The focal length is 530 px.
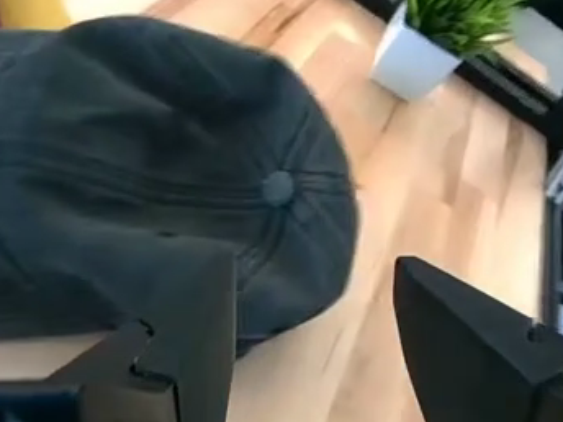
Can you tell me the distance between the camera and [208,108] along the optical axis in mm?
231

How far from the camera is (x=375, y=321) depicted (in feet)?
1.145

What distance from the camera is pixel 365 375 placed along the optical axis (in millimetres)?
323

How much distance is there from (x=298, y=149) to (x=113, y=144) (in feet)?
0.262

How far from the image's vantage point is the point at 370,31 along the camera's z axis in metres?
0.567

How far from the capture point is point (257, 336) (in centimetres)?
21.6

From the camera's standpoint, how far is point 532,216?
0.505 m

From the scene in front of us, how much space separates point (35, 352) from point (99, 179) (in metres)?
0.094

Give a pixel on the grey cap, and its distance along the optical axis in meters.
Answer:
(41, 180), 0.204 meters

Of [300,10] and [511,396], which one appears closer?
[511,396]

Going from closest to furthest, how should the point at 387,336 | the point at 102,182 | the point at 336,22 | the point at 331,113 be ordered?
the point at 102,182, the point at 387,336, the point at 331,113, the point at 336,22

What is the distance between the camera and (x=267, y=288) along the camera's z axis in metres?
0.217

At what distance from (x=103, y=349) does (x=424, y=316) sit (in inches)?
2.04

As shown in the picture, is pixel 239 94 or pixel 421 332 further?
pixel 239 94

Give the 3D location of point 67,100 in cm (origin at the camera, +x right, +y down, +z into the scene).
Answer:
(-8.7, -4.5, 21.1)

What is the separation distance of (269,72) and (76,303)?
12.9cm

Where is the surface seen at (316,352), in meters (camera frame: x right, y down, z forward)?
(0.020, 0.083, 0.316)

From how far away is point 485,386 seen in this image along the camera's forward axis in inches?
2.85
